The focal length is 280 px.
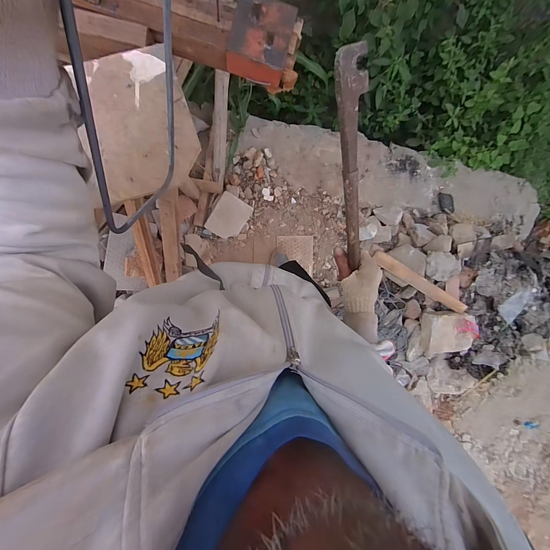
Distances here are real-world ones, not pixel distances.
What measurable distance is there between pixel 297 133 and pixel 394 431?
59.60 inches

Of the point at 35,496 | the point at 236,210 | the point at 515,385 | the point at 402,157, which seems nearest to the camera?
the point at 35,496

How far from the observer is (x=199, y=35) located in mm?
426

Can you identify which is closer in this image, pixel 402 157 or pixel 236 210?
pixel 236 210

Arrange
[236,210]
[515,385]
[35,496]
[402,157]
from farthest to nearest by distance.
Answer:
[515,385] > [402,157] > [236,210] > [35,496]

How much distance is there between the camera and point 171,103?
0.321m

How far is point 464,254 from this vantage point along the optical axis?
4.806 ft

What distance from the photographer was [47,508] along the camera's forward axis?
0.107 metres

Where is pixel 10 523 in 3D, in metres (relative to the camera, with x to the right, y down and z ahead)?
(-0.097, 0.091, 0.102)

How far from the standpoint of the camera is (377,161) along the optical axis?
1.456 m

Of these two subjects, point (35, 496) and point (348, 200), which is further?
point (348, 200)

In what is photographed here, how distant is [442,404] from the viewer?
1643 millimetres

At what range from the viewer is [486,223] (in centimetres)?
161.5

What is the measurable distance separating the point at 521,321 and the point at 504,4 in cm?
159.4

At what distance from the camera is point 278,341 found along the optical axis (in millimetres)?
219

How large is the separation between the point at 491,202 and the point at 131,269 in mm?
1956

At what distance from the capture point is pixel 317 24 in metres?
1.401

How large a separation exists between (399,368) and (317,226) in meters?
0.896

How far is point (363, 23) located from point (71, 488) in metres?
1.713

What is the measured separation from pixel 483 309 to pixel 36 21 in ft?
6.269

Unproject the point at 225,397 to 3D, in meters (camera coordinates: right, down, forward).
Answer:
(-0.028, 0.068, 0.155)

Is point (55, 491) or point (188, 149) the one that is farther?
point (188, 149)

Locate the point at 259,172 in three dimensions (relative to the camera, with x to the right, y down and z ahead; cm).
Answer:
(-7.8, -51.4, 138.0)
